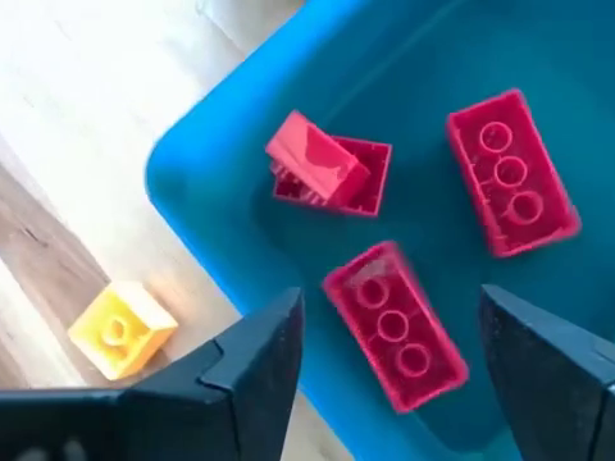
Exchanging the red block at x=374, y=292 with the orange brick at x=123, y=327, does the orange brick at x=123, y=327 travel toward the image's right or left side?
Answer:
right
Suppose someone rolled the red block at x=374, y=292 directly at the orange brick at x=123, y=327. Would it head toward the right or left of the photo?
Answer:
left
